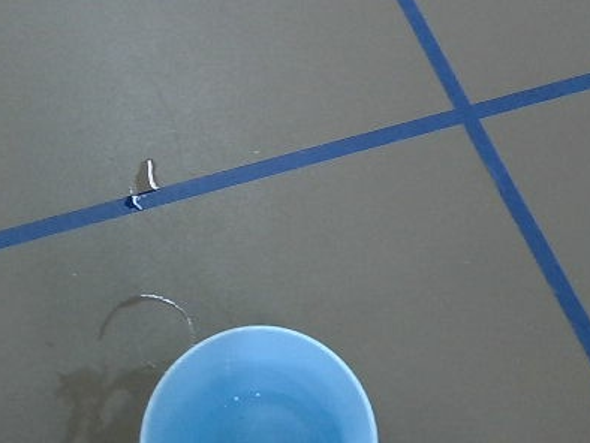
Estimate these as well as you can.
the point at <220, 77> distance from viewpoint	393 millimeters
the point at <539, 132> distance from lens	382 millimeters
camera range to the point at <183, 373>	239 millimeters
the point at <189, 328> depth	326 millimeters
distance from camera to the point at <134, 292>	333 millimeters
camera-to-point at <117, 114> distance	379 millimeters
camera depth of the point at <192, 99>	386 millimeters
